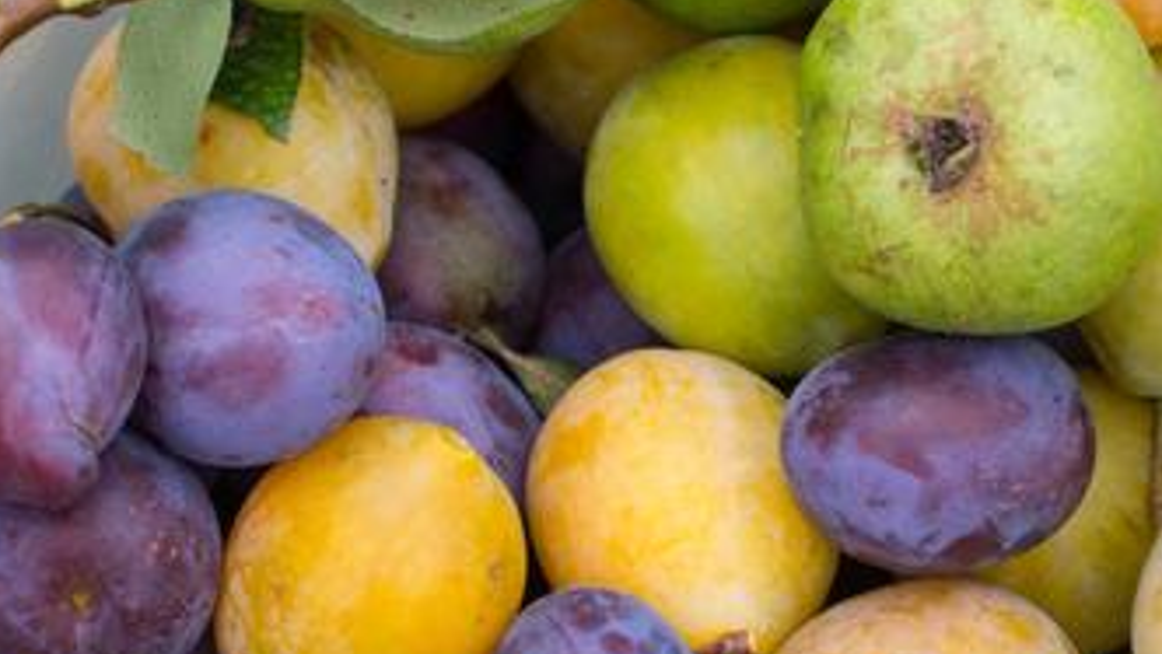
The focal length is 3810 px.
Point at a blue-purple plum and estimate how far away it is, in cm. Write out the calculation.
Pixel: (939, 449)
Edge pixels: (785, 459), (1093, 442)
Size in pixels = √((1093 − 785)² + (459 − 442)²) = 308 px
Real size ≈ 4.1 cm
Distance from the camera = focal length × real size ÷ size in pixels = 3810 × 4.1 ÷ 308 = 50.7 cm
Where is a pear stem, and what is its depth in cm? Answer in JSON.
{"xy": [96, 1], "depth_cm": 49.0}
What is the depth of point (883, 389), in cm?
50.2
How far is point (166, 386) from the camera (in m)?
0.49
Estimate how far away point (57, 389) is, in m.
0.48
